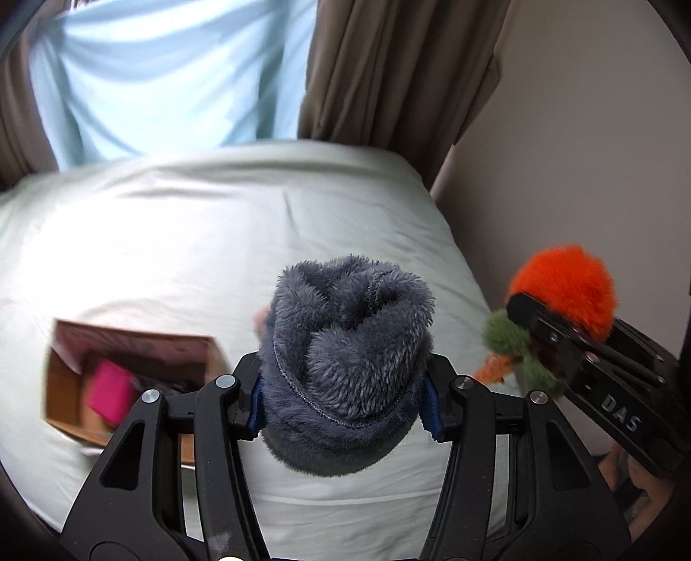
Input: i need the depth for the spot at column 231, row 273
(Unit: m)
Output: 0.463 metres.
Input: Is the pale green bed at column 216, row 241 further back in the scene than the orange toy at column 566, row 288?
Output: Yes.
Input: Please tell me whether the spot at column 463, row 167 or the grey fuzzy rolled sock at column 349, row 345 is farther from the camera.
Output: The spot at column 463, row 167.
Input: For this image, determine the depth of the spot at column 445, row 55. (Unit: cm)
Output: 56.6 centimetres.
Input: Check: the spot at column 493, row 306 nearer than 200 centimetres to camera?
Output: Yes.
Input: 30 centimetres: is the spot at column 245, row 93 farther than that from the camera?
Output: Yes.
